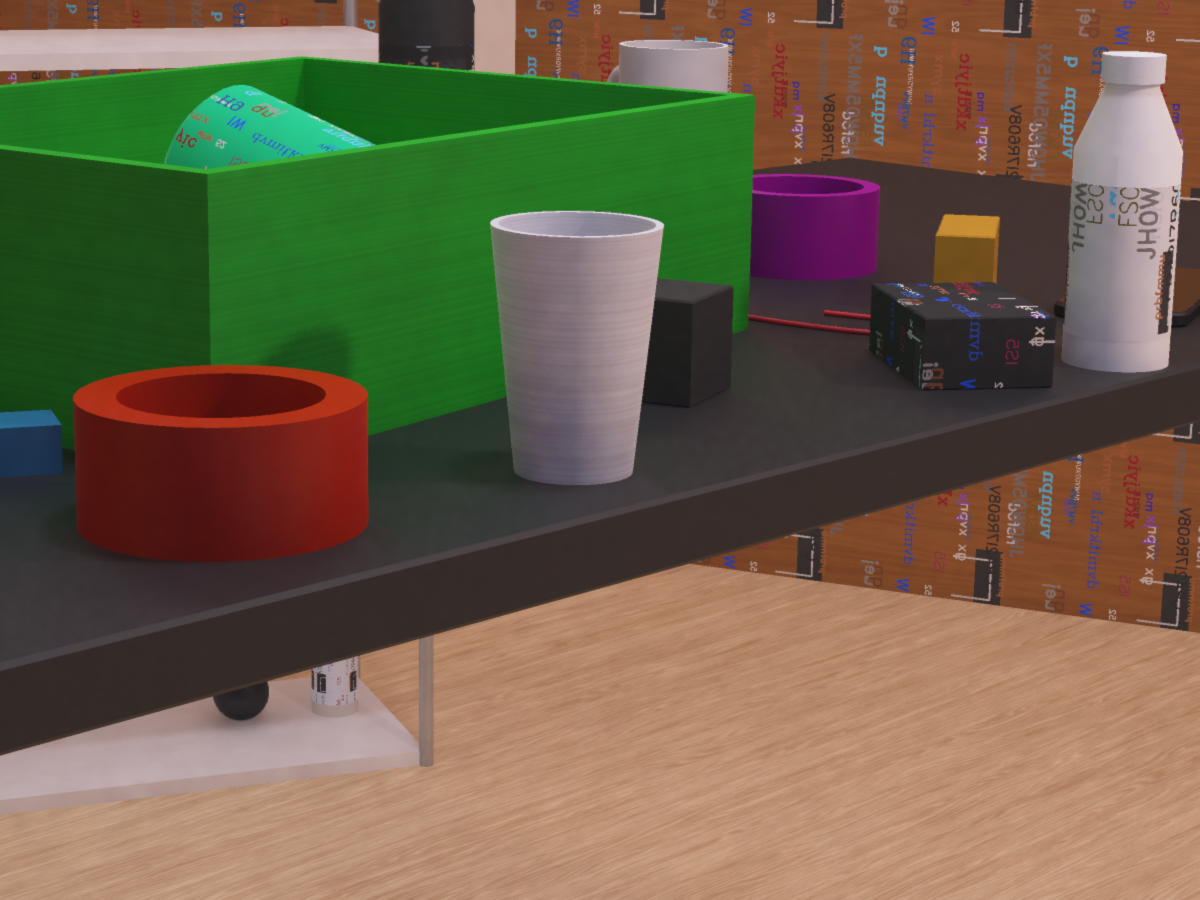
Question: Please tell me the depth of the surface at (275, 493) as seen from the camera.
Answer: 0.918 m

Question: Distance of the bottle at (1123, 223) from the lens?
Answer: 1.244 m

Question: distance from the cup at (575, 338) to the box at (962, 336)?
Answer: 0.266 m

Question: distance camera the cup at (575, 338)
Answer: 1.011 m

Question: please estimate depth for the surface at (337, 215)
Answer: 1.069 m

